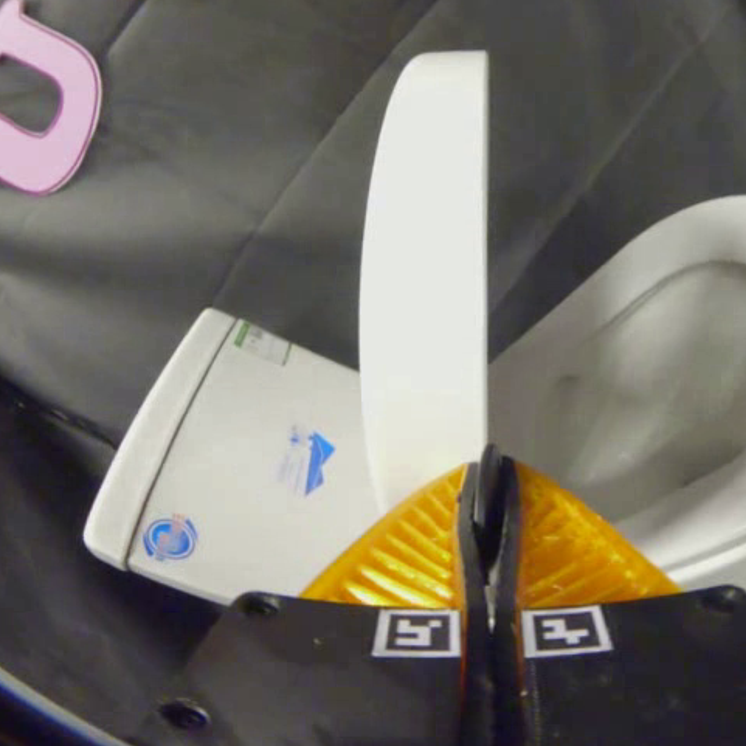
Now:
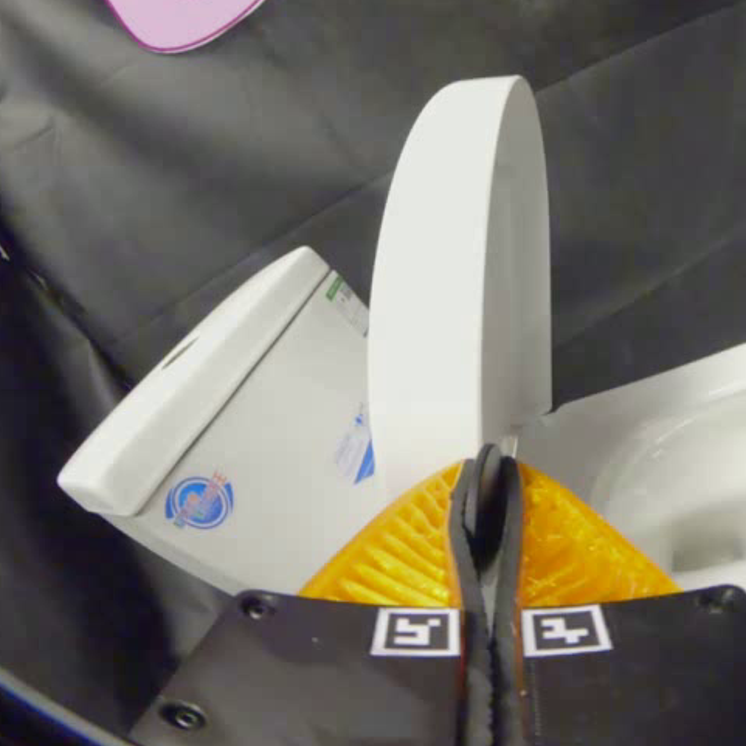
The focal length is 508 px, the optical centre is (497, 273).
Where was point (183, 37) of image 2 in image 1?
[57, 173]
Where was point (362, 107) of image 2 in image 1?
[225, 162]
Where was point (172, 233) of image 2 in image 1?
[133, 329]
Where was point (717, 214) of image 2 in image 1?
[603, 122]
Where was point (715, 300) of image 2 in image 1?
[648, 203]
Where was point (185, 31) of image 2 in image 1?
[56, 167]
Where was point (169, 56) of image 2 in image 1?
[56, 193]
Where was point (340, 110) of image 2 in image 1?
[205, 174]
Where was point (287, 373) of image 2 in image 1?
[217, 416]
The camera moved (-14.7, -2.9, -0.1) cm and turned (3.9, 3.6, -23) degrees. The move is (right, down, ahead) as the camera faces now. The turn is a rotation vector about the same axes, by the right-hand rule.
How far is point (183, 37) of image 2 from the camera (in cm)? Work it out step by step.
Same point in image 1: (57, 173)
Lens distortion: too large to triangulate
Depth by eye ≈ 49.6 cm
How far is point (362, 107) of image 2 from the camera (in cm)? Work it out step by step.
Same point in image 1: (225, 162)
Lens distortion: too large to triangulate
Depth by eye ≈ 58.0 cm
